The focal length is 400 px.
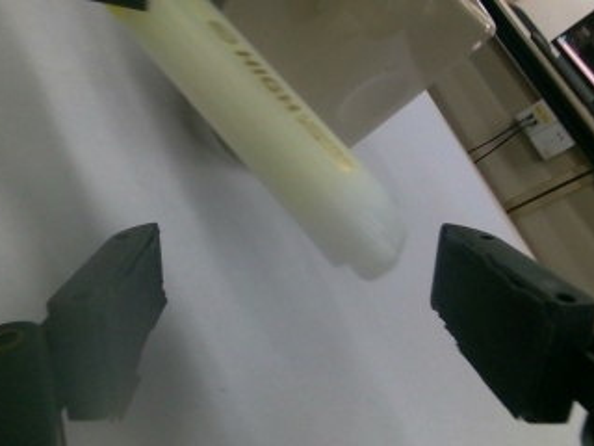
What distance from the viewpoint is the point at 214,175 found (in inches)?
7.01

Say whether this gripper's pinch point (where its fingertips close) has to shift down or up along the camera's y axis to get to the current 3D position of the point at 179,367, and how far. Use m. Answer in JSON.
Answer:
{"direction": "down", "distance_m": 0.039}

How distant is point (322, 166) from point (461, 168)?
0.372m

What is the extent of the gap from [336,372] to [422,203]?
0.181m

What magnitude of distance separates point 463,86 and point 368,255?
1.558 metres

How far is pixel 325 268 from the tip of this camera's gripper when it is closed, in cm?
8.9

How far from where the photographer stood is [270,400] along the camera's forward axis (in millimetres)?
142

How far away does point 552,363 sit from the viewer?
0.072m

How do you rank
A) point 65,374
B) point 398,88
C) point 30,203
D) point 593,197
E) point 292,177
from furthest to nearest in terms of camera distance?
point 593,197 → point 398,88 → point 30,203 → point 292,177 → point 65,374

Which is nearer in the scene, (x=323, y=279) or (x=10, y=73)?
(x=10, y=73)

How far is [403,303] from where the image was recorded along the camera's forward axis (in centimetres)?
23.1

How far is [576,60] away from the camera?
1584 mm

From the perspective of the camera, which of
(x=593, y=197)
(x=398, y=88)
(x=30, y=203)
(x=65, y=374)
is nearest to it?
(x=65, y=374)

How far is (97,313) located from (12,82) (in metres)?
0.117

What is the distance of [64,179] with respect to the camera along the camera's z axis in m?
0.129

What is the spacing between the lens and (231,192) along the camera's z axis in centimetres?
18.0

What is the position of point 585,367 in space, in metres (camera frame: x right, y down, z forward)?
(0.048, 0.024, 0.072)

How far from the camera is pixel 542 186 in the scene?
1.364 m

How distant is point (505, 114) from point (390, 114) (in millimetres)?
1387

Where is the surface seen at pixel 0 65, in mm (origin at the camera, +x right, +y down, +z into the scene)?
(-104, -55, 132)

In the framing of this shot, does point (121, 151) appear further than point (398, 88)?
No

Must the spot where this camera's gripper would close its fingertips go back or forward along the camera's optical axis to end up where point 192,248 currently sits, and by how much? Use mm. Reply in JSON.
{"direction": "forward", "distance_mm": 38}

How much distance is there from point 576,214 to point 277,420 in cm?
146.5

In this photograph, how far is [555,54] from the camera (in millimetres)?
1496

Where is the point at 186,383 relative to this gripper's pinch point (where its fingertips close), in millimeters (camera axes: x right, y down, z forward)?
(-34, 44, 12)

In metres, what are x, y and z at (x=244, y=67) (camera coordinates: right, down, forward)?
(-0.011, -0.033, 0.086)

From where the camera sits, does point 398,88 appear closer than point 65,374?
No
